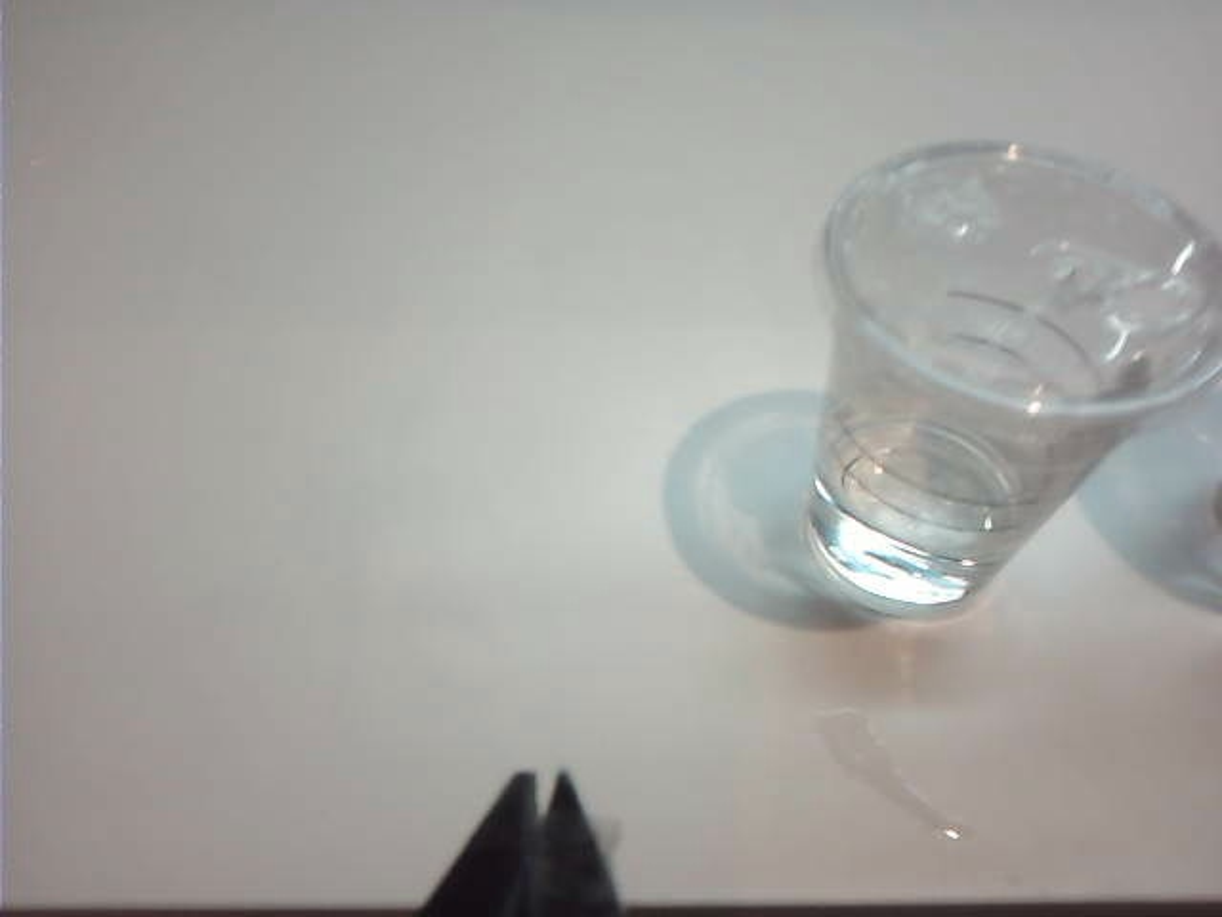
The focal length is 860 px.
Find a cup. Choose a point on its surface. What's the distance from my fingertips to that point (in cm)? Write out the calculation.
Where the fingertips would meet: at (542, 808), depth: about 9.5 cm
Cup: at (1024, 295), depth: about 20.2 cm
Forward = object depth - fingertip depth = 20.2 - 9.5 = 10.7 cm
Right of the fingertips: about 10.1 cm
Down from the fingertips: about -7.6 cm
Distance = sqrt(forward^2 + right^2 + down^2) = sqrt(10.7^2 + 10.1^2 + (-7.6)^2) = 16.6 cm
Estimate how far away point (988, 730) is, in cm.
26.5
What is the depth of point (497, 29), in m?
0.519
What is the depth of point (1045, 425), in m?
0.190
